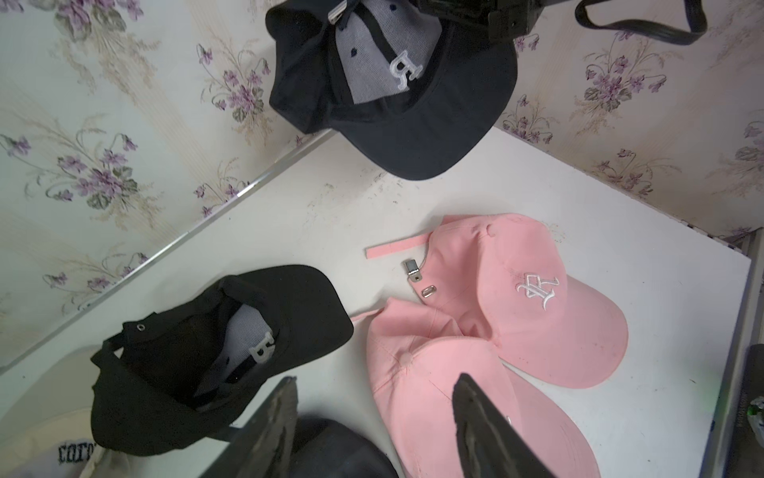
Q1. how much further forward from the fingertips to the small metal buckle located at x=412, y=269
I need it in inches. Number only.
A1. 11.3

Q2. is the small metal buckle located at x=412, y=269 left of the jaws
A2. No.

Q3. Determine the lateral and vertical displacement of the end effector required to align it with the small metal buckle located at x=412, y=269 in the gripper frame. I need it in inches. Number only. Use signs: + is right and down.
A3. (2.2, 5.7)

